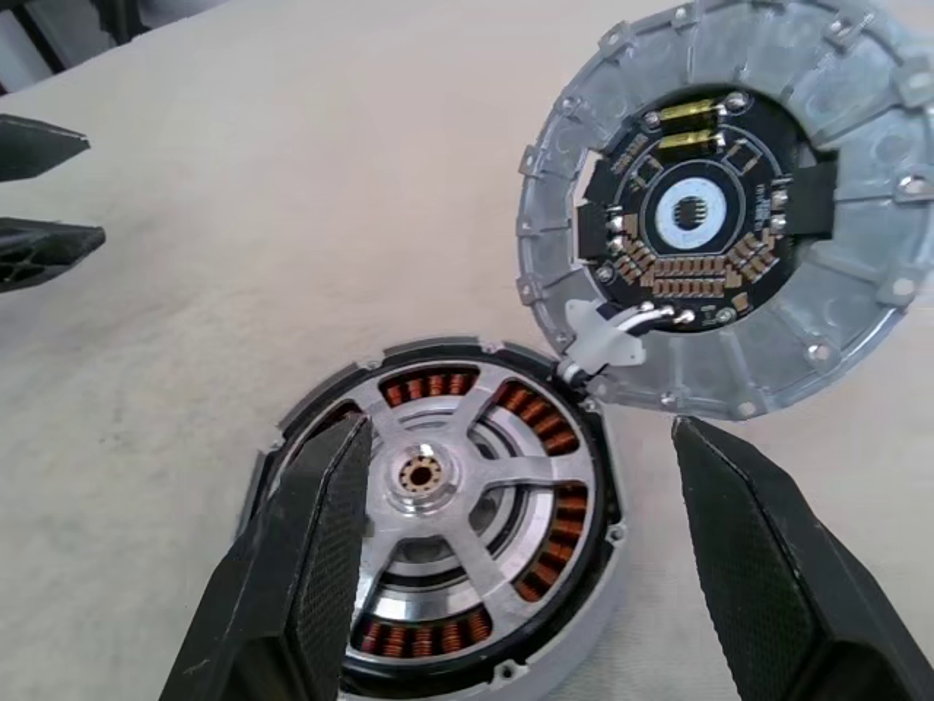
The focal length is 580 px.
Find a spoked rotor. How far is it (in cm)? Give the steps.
Pixel: (419, 469)
Opposite edges: (390, 351), (520, 668)
Size in pixels = √((520 - 390)² + (668 - 351)²) = 343 px
Actual size ≈ 8.0 cm
Depth = focal length · actual size / size in pixels = 580 · 8.0 / 343 = 13.5 cm
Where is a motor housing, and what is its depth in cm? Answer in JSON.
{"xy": [437, 352], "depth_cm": 15.2}
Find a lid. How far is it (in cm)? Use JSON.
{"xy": [861, 322], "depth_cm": 9.5}
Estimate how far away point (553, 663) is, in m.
0.11
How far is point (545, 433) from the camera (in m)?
0.13
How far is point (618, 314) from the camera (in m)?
0.12
